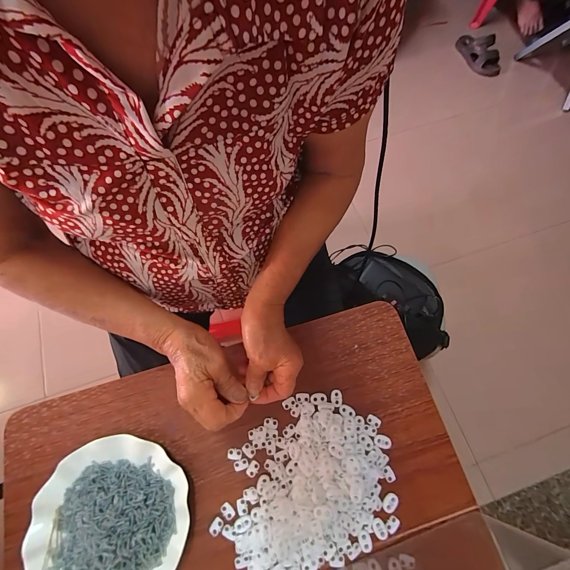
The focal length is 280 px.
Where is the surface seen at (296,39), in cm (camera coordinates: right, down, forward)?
(0.7, -15.1, 17.4)

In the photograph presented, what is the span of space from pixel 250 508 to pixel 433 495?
237 mm

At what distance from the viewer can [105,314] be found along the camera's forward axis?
0.975 ft

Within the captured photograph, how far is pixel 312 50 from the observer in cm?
18.3

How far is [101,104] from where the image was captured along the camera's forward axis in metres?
0.17

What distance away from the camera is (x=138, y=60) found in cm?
15.9

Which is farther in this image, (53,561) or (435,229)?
(435,229)

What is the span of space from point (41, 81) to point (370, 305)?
415 millimetres

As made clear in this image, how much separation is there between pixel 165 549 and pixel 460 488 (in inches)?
14.82

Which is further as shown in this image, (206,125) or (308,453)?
(308,453)

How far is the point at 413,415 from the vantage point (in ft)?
1.29

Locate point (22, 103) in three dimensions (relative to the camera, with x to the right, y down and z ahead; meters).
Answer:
(-0.148, -0.102, 0.159)

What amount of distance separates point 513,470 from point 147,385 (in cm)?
203.7

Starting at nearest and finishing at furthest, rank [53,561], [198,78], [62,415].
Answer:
[198,78] < [53,561] < [62,415]

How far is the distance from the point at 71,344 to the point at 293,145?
44.77 inches

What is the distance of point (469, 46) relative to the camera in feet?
4.40

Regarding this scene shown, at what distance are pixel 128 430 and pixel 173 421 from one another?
62 mm

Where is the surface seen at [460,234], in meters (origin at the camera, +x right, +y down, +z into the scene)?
(1.155, -0.333, 1.859)

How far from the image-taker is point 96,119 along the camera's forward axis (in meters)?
0.17

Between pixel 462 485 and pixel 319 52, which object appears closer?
pixel 319 52

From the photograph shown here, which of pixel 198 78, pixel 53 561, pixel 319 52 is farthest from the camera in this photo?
pixel 53 561

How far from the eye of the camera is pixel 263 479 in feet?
1.20

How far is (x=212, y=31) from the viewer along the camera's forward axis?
146mm
